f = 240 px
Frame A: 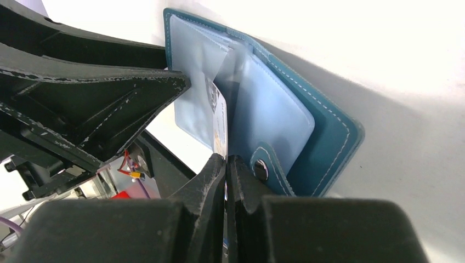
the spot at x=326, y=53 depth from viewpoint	105 mm
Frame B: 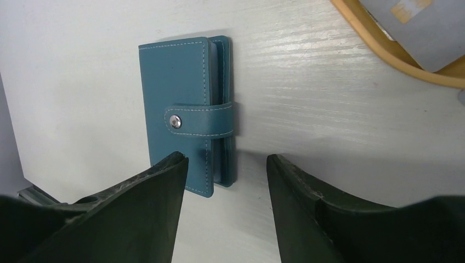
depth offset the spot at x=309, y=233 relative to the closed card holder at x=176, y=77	-83 mm
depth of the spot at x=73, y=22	261 mm
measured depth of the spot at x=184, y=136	162 mm
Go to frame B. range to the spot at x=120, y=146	253 mm
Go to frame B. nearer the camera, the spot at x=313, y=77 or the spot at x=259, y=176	the spot at x=313, y=77
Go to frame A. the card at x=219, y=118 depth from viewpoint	142 mm
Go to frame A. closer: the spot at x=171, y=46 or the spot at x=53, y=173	the spot at x=53, y=173
